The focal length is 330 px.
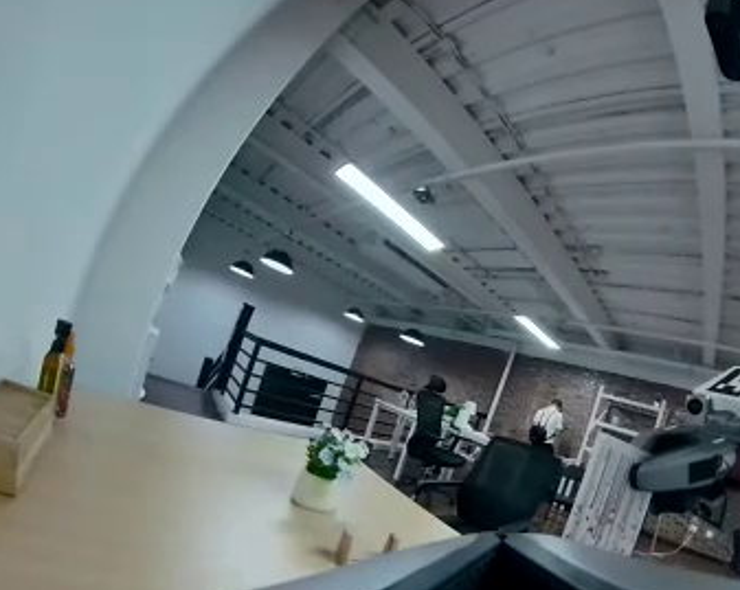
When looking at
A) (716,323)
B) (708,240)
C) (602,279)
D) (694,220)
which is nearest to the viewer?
(708,240)

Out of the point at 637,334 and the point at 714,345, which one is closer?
the point at 714,345

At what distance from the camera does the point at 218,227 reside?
544.1 cm

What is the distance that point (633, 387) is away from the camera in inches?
137.25

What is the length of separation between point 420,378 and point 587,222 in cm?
328.3

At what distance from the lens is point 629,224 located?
235.3 cm

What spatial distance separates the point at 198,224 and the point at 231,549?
18.436ft

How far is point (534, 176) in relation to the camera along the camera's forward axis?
2577 mm

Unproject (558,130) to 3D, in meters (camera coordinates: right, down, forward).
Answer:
(1.224, -1.236, 2.046)

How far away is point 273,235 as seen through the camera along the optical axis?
5.668 m

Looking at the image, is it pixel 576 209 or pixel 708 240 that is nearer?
pixel 708 240

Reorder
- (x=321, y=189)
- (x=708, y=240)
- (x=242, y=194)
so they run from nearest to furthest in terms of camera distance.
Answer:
(x=708, y=240) < (x=321, y=189) < (x=242, y=194)

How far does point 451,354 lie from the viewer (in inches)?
194.74

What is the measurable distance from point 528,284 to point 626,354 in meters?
1.805

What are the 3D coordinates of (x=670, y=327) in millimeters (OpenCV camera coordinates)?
(3806, 264, 3127)

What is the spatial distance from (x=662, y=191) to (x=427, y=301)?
368.5 centimetres

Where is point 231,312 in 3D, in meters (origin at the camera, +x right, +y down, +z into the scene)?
(-2.165, 0.225, 5.423)

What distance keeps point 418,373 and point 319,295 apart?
2.013 m

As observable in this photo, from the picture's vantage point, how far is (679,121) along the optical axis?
4.534 ft

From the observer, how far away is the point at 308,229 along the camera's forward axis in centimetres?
542.5

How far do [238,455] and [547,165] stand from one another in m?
2.757

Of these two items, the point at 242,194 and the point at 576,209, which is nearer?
the point at 576,209

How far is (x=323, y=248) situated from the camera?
533.2 centimetres
